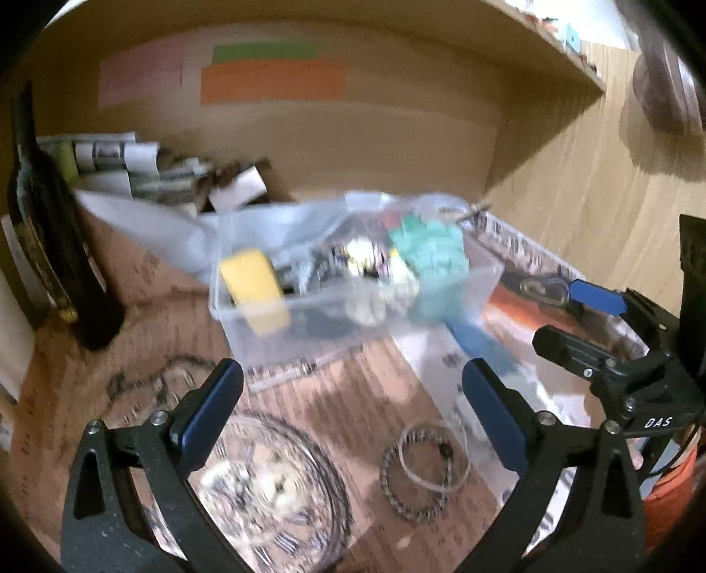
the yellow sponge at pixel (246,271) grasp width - 35 millimetres.
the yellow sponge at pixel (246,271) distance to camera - 186 millimetres.
